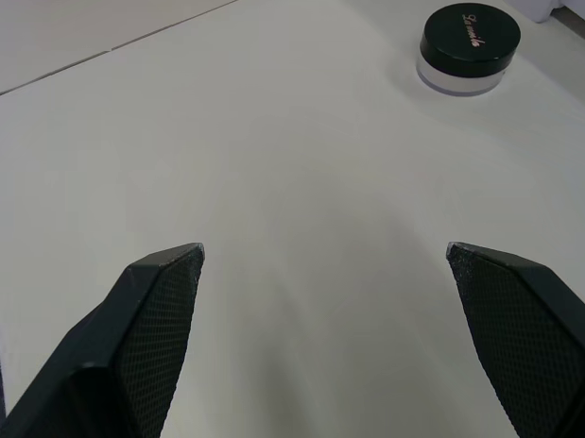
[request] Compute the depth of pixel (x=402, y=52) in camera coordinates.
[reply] 24.4 cm
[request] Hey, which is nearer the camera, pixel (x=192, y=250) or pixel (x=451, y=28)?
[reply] pixel (x=192, y=250)
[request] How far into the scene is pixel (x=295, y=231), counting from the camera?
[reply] 18.7 cm
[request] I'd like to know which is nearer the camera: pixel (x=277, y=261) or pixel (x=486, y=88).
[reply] pixel (x=277, y=261)
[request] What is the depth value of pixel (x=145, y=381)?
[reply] 6.4 cm
